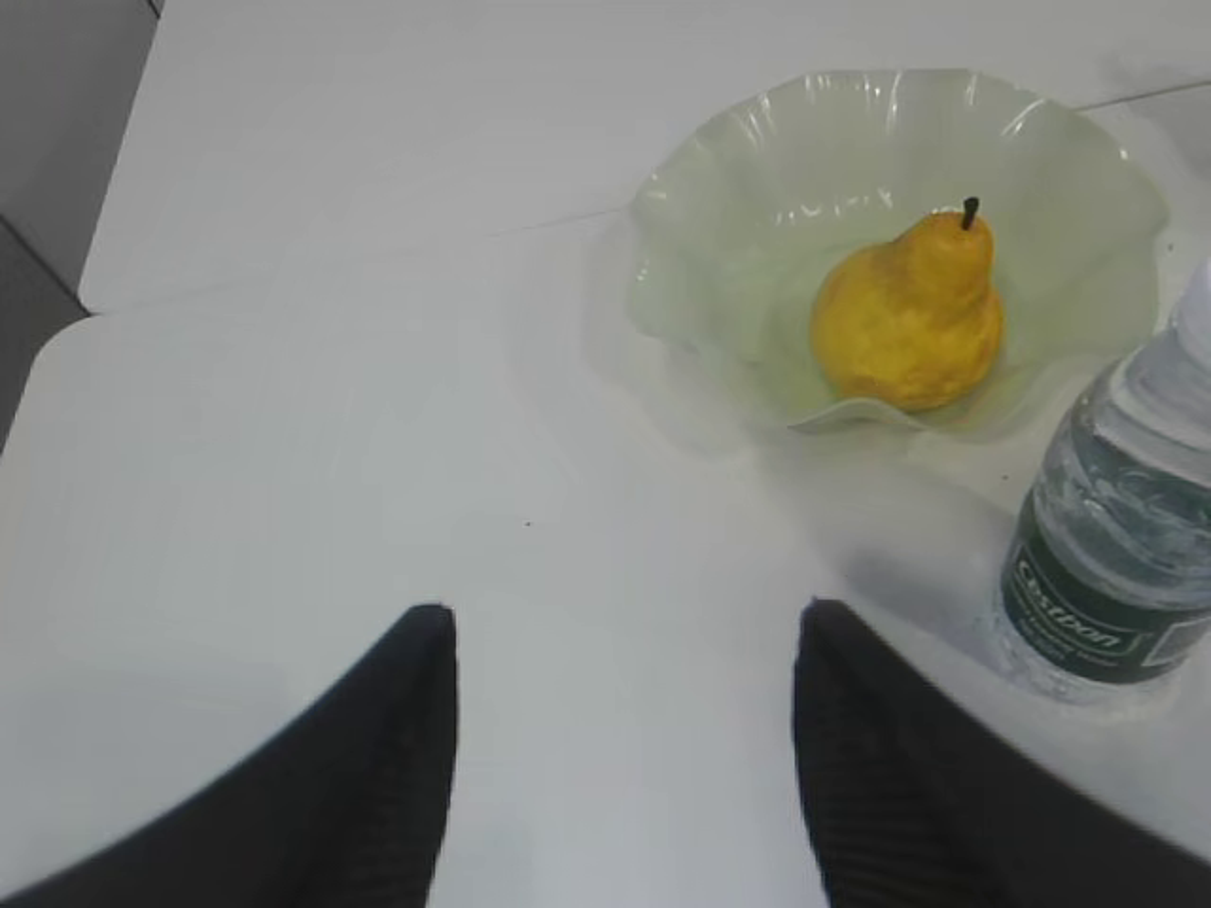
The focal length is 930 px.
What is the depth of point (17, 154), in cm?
102.4
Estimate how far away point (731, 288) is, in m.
0.448
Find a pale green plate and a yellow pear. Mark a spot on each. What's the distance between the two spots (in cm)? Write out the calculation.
Pale green plate: at (818, 169), depth ≈ 46.5 cm
Yellow pear: at (905, 316), depth ≈ 34.9 cm
Gap in the image plane ≈ 8.7 cm
Depth gap = 46.5 − 34.9 = 11.6 cm
Total distance = √(gap in the image plane² + depth gap²) = √(8.7² + 11.6²) = 14.5 cm
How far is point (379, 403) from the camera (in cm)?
44.6
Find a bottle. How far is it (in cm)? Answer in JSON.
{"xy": [1104, 591], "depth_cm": 25.1}
